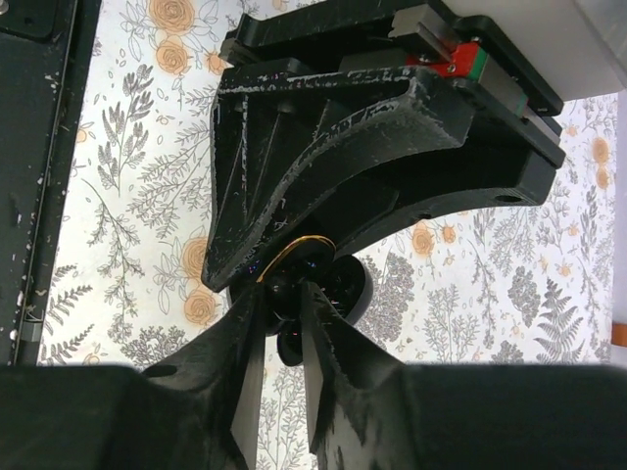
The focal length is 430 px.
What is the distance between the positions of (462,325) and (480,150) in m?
0.395

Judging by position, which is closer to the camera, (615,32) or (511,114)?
(615,32)

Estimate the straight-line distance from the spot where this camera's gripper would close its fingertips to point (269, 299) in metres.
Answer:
0.006

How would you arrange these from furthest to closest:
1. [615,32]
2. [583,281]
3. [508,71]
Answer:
[583,281]
[508,71]
[615,32]

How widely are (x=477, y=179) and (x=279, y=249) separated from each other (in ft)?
0.228

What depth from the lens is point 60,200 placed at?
12.12 inches

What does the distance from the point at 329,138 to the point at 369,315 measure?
1.118 ft

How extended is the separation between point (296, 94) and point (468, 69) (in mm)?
49

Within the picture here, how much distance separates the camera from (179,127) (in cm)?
35.4

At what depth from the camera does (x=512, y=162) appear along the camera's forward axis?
0.416ft

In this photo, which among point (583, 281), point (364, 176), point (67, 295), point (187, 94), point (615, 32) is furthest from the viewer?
point (583, 281)

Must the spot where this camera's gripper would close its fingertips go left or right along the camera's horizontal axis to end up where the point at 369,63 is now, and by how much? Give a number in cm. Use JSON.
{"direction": "right", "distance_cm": 2.6}

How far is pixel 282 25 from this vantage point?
0.447ft

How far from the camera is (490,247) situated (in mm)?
518

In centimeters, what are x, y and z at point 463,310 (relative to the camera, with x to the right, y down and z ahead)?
(16.9, 8.6, 49.1)

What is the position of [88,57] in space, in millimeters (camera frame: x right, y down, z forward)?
(-179, -141, 324)

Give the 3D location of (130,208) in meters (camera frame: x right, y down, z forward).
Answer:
(-0.147, -0.022, 0.331)

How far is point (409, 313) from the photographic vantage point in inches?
17.87

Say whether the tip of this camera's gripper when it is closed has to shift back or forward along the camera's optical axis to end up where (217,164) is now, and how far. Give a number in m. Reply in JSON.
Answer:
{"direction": "forward", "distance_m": 0.019}

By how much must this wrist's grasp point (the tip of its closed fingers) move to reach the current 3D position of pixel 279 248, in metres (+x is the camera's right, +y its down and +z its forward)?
(-0.002, -0.015, 0.005)

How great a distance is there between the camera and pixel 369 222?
0.159 meters

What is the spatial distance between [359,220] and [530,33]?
81 mm

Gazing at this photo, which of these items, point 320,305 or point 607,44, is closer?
point 607,44

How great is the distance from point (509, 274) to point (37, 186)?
1.662 feet

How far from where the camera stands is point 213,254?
17.0 cm

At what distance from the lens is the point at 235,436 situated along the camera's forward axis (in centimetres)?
6.4

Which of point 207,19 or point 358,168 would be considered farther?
point 207,19
